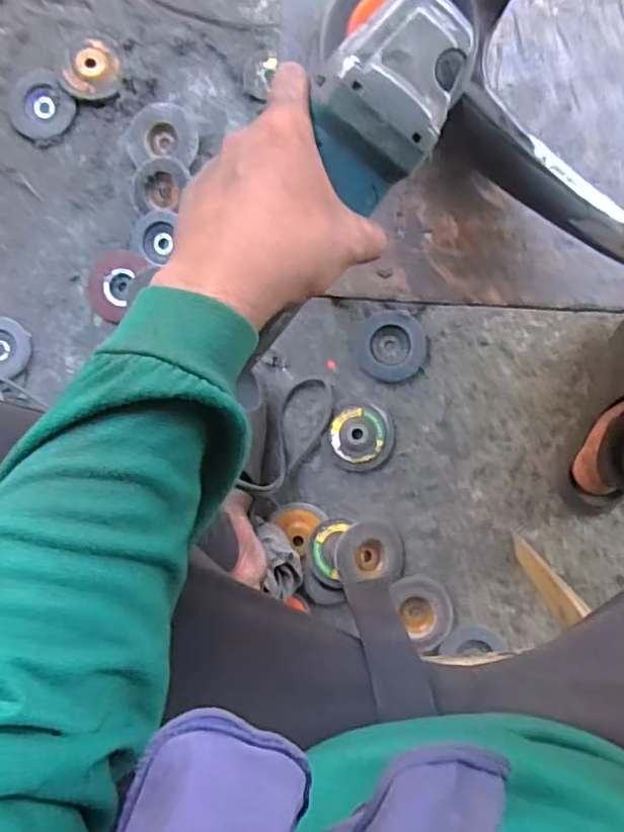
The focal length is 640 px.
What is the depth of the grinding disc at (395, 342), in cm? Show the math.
Edges: (390, 309), (390, 384)
Actual size: about 10.1 cm
Size in the image = 384 - 309 = 75 px
Distance from the camera = focal length * actual size / size in the image = 640 * 10.1 / 75 = 86.2 cm
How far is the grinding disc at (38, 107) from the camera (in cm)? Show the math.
Edges: (17, 81), (63, 134)
Actual size: about 9.7 cm
Size in the image = sqrt((63 - 17)^2 + (134 - 81)^2) = 70 px
Distance from the camera = focal length * actual size / size in the image = 640 * 9.7 / 70 = 88.7 cm
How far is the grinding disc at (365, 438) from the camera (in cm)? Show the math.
Edges: (361, 404), (361, 472)
Actual size: about 9.3 cm
Size in the image = 472 - 404 = 68 px
Distance from the camera = focal length * actual size / size in the image = 640 * 9.3 / 68 = 87.5 cm
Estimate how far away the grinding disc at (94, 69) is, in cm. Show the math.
Edges: (89, 37), (89, 102)
Actual size: about 8.9 cm
Size in the image = 102 - 37 = 65 px
Distance from the camera = focal length * actual size / size in the image = 640 * 8.9 / 65 = 87.6 cm
